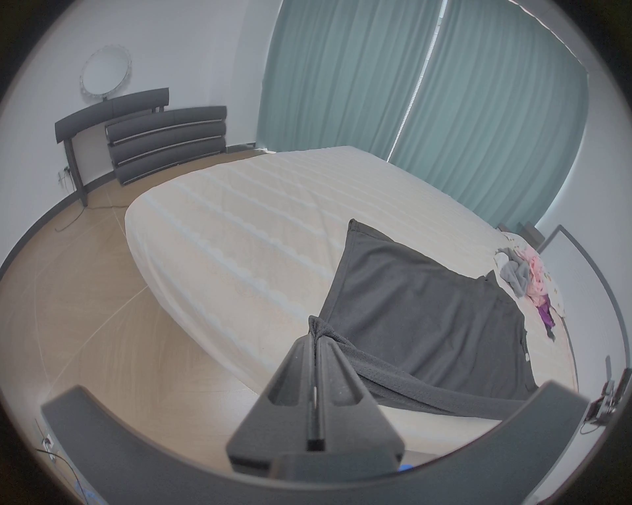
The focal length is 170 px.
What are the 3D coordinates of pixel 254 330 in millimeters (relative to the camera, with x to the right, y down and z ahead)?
(-71, 92, 185)

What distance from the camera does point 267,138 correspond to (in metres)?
1.903

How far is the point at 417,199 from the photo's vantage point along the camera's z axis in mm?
676

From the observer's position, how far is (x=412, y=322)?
0.223 m

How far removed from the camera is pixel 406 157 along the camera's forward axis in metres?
1.326

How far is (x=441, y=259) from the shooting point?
0.376m

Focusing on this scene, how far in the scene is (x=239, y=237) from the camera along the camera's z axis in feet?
0.867

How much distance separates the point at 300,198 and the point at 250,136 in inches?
86.28

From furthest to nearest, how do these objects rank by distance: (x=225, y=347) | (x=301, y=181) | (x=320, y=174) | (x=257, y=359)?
(x=320, y=174), (x=301, y=181), (x=225, y=347), (x=257, y=359)

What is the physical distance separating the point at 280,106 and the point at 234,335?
2.295m

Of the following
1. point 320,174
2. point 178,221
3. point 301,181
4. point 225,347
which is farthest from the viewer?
point 320,174

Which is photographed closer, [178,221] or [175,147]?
[178,221]

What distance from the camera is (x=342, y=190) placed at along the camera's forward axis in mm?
497

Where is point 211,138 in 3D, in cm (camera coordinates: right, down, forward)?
(-112.5, -124.2, 147.7)

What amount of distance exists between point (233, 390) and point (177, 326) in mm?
293

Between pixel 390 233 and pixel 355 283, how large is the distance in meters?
0.204

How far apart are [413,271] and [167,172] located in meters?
2.014

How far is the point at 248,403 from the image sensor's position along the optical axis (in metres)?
0.389

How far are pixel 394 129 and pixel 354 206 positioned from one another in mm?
1410

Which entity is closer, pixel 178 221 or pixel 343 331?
pixel 343 331

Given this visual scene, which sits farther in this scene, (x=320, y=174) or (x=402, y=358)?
(x=320, y=174)

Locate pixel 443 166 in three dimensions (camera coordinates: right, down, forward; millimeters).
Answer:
(1151, -769, 1206)

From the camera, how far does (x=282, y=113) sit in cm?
162.9
